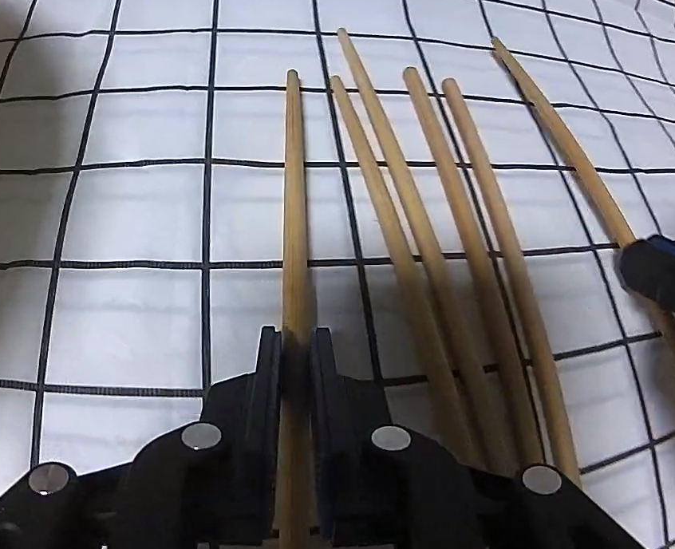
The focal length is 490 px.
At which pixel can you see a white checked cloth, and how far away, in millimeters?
(136, 181), 151 millimeters

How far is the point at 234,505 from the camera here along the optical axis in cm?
7.1

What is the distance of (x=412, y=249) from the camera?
0.519 feet

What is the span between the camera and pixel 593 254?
0.171 m

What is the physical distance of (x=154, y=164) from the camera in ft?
0.509

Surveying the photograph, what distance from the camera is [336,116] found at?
0.592ft

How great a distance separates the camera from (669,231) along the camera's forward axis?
7.34 inches

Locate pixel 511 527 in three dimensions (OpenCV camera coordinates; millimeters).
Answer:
(29, 42, 69)

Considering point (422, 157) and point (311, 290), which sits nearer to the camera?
point (311, 290)

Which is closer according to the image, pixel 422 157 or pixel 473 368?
pixel 473 368

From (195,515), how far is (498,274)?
12.3 centimetres

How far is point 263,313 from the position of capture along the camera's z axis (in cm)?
13.9

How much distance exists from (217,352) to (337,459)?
0.202ft

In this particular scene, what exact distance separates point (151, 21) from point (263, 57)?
0.057m

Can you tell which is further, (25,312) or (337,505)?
(25,312)

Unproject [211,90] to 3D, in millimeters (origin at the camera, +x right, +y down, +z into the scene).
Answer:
(-48, -71, 176)

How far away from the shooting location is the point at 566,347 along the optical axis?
15.0 cm

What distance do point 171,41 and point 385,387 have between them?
164 millimetres
